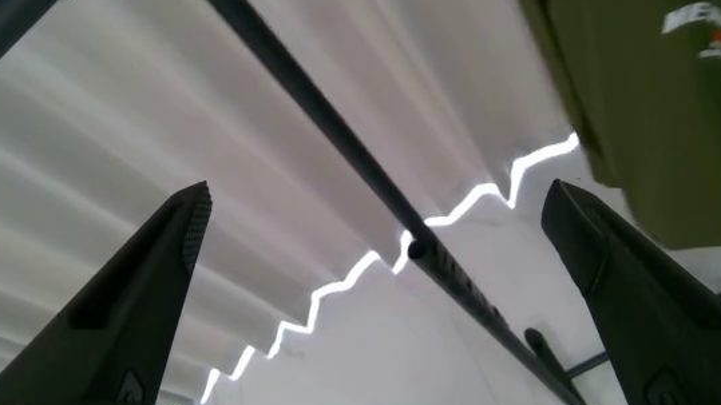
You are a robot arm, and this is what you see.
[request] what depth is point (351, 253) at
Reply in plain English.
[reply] It's roughly 139.8 centimetres from the lens.
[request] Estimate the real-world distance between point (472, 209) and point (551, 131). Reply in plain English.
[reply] I get 31.9 centimetres.
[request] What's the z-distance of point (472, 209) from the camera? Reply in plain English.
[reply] The camera is 138.2 centimetres from point (472, 209).
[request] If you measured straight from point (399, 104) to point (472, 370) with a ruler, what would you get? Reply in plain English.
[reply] About 69.8 centimetres apart.
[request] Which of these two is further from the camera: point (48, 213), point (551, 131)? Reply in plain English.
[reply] Point (551, 131) is farther.
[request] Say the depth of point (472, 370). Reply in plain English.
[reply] Point (472, 370) sits about 110.2 centimetres away.
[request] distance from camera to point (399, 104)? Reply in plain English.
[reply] About 111.9 centimetres.
